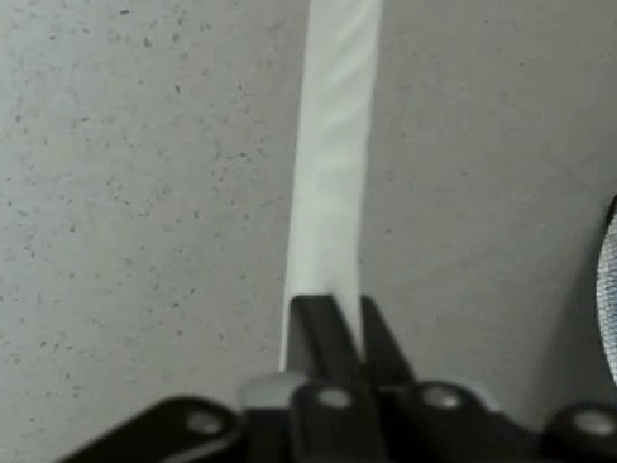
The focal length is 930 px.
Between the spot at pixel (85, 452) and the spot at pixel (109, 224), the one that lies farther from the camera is the spot at pixel (109, 224).
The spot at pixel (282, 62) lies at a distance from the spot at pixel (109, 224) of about 12.2 centimeters.
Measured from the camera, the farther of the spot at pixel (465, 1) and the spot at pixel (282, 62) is the spot at pixel (465, 1).
